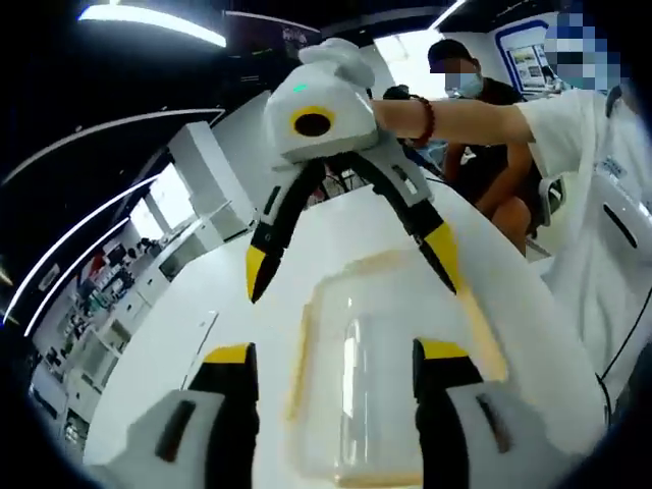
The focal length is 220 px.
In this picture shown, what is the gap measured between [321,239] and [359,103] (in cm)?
37.8

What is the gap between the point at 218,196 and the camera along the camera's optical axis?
11.325 feet

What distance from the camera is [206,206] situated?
3.595m

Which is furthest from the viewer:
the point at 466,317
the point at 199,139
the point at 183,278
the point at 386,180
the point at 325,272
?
the point at 199,139

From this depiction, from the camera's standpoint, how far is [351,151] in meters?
0.157

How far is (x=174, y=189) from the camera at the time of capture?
12.884 feet

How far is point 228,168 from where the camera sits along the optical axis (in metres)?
3.692

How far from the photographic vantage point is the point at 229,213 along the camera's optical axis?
351.9 cm

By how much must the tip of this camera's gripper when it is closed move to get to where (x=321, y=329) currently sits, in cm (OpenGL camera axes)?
(-1.0, -6.0, -13.8)

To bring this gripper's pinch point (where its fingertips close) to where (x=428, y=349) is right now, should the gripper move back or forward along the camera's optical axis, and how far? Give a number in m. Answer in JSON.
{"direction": "back", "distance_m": 0.038}

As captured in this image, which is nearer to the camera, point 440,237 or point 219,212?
point 440,237

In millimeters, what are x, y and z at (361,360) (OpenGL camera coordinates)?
(32, -122, -201)

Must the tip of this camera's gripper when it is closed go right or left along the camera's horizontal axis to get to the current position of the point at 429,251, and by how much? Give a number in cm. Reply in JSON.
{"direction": "right", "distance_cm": 7.0}

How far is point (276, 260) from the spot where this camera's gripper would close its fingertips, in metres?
0.077

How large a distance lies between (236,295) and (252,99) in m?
4.621

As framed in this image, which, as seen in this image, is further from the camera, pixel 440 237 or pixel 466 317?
pixel 466 317

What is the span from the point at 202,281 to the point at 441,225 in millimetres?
708

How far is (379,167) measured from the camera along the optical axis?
150 mm

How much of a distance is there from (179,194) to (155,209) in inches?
48.65

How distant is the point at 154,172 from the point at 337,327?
5.440m

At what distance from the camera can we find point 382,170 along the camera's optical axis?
0.491 feet

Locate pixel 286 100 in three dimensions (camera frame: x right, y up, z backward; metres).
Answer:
(-0.027, 0.087, -0.108)

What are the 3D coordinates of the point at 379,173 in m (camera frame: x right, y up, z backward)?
(0.036, 0.052, -0.153)

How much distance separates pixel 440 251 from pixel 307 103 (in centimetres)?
12.5

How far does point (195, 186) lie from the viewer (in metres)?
3.394

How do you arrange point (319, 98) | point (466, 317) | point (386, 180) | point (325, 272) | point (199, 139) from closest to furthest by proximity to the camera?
point (319, 98) → point (386, 180) → point (466, 317) → point (325, 272) → point (199, 139)
